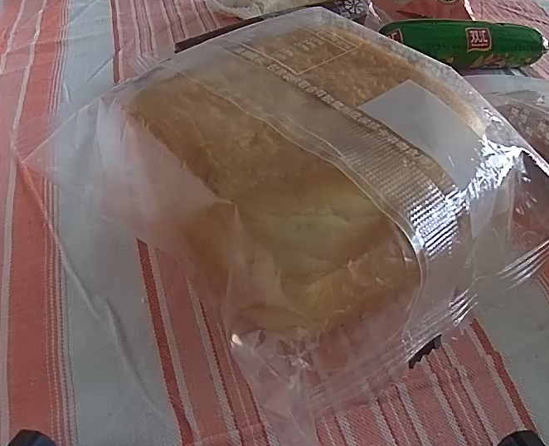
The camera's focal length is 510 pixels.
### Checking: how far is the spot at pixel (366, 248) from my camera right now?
About 9.8 centimetres from the camera.

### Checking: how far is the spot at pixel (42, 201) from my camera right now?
About 16.9 centimetres from the camera.

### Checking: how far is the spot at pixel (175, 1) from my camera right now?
About 28.6 centimetres from the camera.

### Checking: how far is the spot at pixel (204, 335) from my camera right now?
About 13.2 centimetres from the camera.

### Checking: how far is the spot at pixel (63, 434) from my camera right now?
About 11.1 centimetres from the camera.

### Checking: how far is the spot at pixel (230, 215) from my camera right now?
About 10.4 centimetres from the camera.

